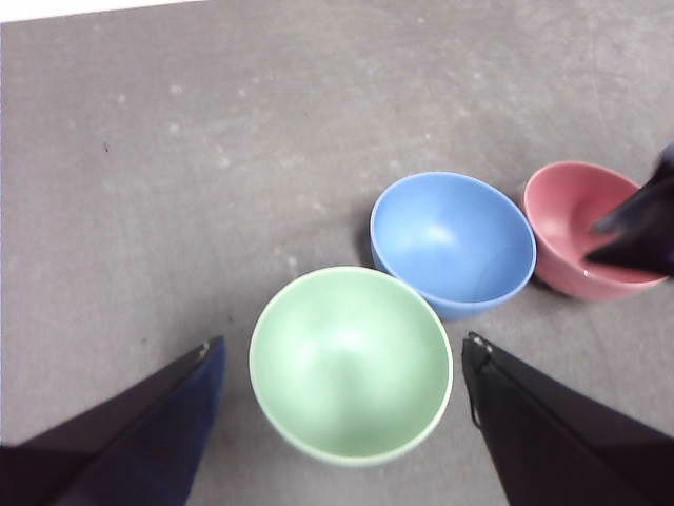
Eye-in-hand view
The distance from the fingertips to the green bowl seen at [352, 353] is 290mm.
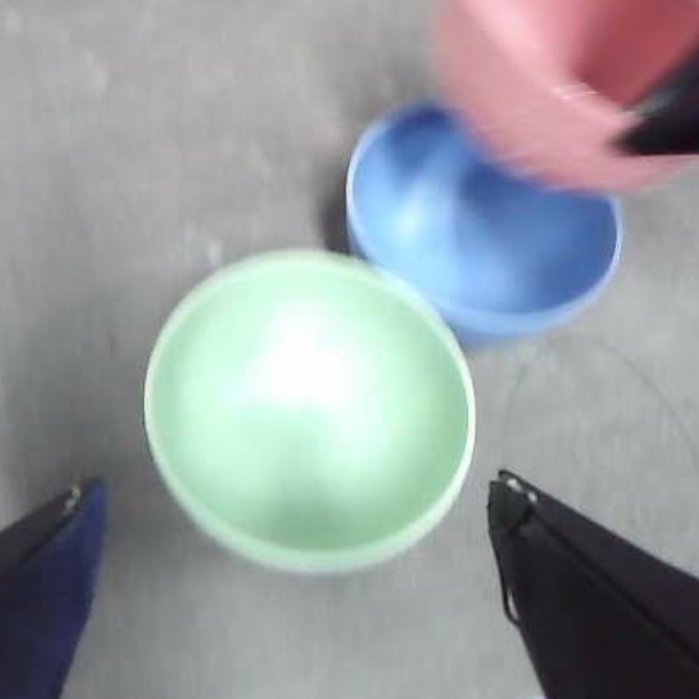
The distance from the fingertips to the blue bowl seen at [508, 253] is 361mm.
